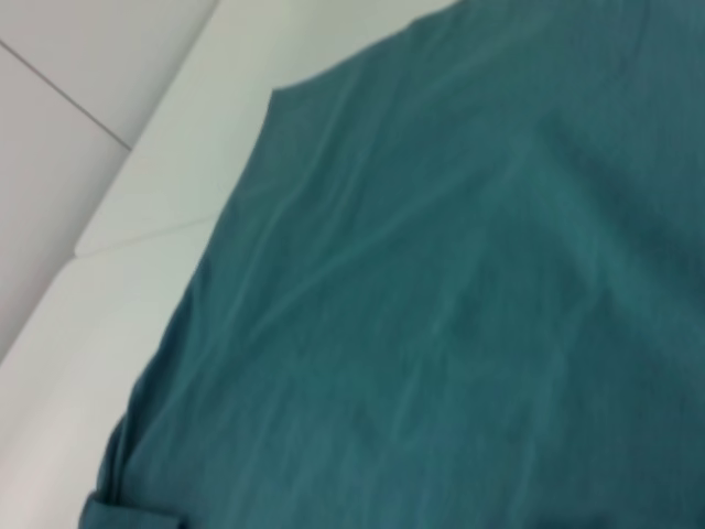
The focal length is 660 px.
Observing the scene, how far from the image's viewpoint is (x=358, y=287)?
1.320ft

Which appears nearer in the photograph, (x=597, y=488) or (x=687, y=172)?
(x=597, y=488)

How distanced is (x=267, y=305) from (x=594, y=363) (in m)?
0.245

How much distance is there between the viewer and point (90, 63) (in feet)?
3.018

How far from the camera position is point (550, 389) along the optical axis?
276 millimetres

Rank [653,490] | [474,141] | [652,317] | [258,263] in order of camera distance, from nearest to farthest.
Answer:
[653,490]
[652,317]
[474,141]
[258,263]

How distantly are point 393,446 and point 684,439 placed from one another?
0.422 feet

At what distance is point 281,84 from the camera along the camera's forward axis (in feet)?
2.288

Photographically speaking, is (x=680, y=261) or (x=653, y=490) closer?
(x=653, y=490)

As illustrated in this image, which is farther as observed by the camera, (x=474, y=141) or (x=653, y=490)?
(x=474, y=141)

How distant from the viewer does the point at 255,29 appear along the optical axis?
2.856 feet

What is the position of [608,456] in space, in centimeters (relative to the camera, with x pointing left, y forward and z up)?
(-9.0, 24.4, -6.8)

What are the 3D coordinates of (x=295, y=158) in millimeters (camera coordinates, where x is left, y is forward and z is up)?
(53, 560, 92)

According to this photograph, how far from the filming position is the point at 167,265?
624 millimetres

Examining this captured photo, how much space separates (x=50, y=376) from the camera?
0.656 meters

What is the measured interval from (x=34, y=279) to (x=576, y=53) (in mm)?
721

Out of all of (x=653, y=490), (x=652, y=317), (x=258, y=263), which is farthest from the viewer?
(x=258, y=263)

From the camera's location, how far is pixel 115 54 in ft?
3.101

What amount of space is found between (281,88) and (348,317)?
362 mm

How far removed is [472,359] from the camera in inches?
12.31

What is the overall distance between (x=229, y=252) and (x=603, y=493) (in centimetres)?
37.0

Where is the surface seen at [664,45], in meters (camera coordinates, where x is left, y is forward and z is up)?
(-0.159, 0.350, 0.116)

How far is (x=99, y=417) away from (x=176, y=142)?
1.289ft
